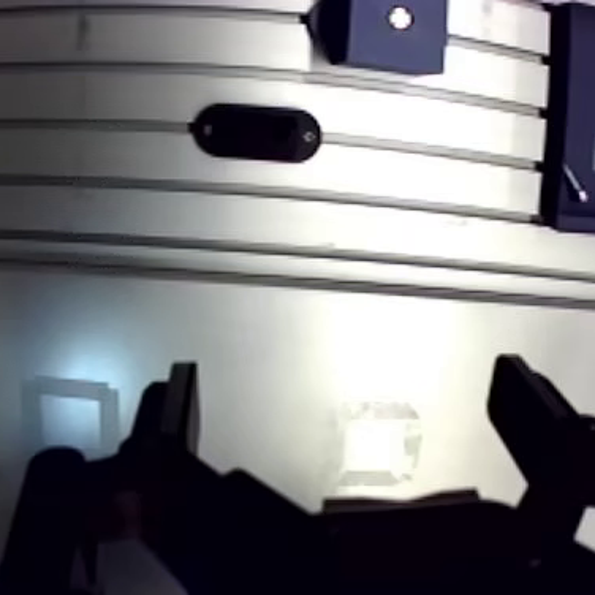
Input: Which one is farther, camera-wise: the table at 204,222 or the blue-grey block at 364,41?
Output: The table sits farther back.
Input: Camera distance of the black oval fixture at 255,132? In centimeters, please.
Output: The depth is 47.7 centimeters.
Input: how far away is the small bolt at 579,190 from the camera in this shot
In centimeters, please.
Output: 48.4 centimeters.
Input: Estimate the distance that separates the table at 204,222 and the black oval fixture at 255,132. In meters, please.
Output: About 0.090 meters.
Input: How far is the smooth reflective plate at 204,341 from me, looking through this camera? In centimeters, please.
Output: 54.1 centimeters or so.
